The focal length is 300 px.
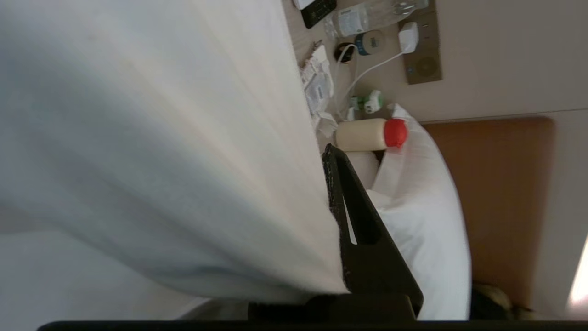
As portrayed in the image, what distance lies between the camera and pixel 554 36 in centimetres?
65.0

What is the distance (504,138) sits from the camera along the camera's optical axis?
78.9 centimetres

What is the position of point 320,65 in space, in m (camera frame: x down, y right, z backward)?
(-0.245, 0.060, -0.712)

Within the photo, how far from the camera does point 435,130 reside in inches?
34.36

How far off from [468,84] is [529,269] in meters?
0.669

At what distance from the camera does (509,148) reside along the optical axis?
2.598ft

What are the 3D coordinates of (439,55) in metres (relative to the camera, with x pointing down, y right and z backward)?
(-0.293, 0.381, -0.774)

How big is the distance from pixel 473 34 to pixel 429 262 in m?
0.560

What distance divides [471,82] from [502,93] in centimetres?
8.2

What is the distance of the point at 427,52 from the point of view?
782 mm

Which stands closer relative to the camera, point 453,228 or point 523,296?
point 453,228

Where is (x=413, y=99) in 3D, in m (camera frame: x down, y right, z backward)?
(-0.199, 0.351, -0.877)

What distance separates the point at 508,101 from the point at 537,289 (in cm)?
69.0

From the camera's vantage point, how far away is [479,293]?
3.355ft

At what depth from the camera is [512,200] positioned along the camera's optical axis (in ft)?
2.821

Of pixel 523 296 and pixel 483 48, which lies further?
pixel 523 296

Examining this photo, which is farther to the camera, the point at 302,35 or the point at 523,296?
the point at 523,296

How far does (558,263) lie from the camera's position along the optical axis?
0.910 m

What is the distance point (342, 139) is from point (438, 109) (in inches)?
12.40

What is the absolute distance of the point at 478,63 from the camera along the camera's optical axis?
745mm

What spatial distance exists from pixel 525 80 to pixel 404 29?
32.7 centimetres
